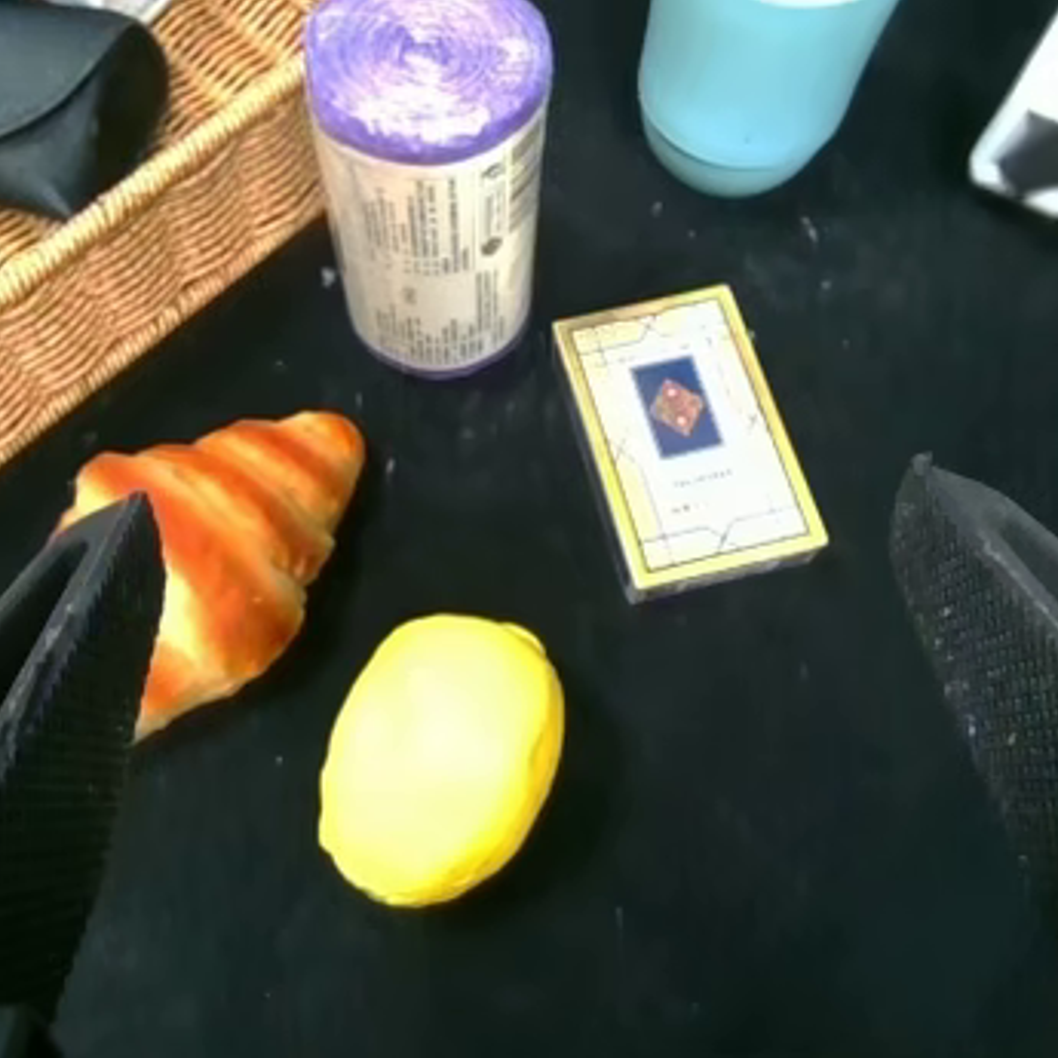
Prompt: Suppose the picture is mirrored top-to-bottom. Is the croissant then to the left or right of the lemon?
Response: left

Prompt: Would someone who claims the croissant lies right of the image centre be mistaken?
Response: yes

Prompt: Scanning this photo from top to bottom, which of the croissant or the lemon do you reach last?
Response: the lemon

